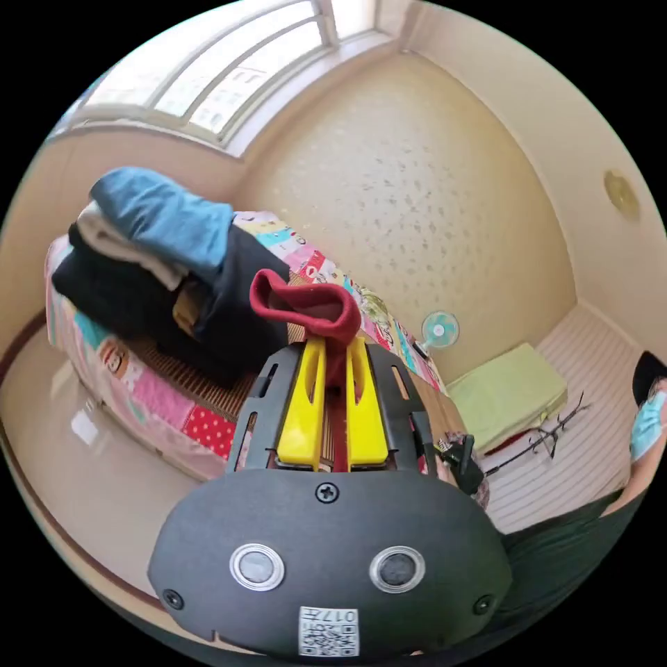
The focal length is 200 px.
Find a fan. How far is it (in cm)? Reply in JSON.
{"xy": [439, 328], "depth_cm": 189.3}
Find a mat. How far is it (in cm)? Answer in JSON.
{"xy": [201, 382], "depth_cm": 37.2}
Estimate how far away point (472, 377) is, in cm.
243.9
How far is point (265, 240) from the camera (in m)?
1.15
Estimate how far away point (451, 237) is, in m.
1.68
